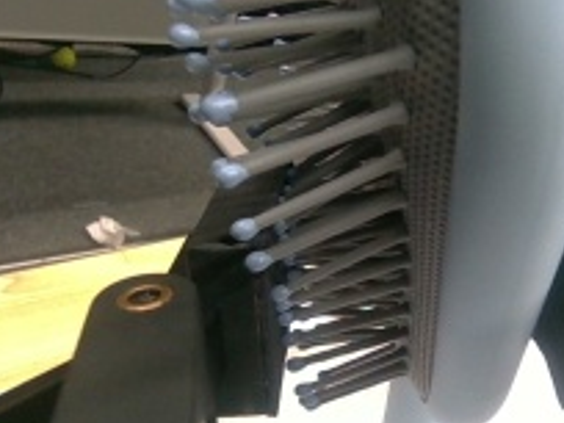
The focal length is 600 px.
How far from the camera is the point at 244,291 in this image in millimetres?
83

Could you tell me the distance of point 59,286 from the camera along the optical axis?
40.7cm

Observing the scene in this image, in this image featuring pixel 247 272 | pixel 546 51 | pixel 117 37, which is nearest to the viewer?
pixel 546 51

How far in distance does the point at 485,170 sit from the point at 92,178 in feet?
5.13

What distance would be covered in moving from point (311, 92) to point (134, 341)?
3.6cm

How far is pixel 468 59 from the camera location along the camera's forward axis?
0.06m

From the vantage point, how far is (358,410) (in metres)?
0.35

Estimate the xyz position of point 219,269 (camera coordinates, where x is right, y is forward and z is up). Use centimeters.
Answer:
(-0.8, 8.5, -0.8)

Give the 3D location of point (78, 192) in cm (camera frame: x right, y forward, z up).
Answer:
(-46.7, 149.8, 4.3)

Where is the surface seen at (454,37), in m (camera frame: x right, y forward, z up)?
(0.018, 0.061, 0.018)

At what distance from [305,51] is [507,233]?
3.5 cm

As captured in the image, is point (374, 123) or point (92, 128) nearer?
point (374, 123)

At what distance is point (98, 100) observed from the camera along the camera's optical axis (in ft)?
6.06

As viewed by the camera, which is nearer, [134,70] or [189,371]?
[189,371]

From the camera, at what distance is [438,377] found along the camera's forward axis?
0.09m

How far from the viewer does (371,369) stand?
99mm

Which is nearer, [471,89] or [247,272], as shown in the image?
[471,89]

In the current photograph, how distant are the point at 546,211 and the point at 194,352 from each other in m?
0.04

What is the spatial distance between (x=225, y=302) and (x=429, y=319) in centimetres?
2.9

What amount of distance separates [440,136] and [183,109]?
190.5 centimetres

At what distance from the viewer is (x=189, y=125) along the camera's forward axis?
1.86 metres

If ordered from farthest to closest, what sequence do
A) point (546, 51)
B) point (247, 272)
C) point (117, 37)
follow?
point (117, 37) > point (247, 272) > point (546, 51)

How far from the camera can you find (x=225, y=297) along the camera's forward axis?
0.272 ft
